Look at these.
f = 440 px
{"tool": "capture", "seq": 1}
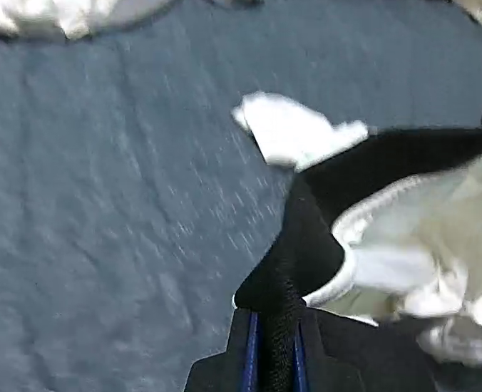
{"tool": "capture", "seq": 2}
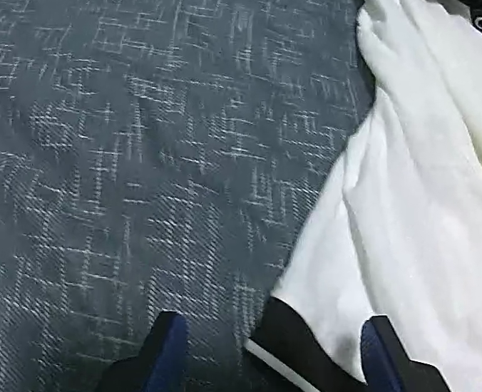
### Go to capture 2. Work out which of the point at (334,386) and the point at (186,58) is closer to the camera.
the point at (334,386)

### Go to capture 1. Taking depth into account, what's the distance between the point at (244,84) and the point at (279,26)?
20.8 centimetres

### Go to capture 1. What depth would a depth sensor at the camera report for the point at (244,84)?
50.5 centimetres

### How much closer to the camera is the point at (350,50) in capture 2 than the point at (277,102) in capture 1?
22.5 centimetres

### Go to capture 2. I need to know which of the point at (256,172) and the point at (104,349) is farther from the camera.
the point at (256,172)

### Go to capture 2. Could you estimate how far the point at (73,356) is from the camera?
11.7 centimetres

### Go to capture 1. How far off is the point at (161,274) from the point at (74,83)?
24.4 centimetres

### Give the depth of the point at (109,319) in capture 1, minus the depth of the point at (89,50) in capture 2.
10.1 centimetres

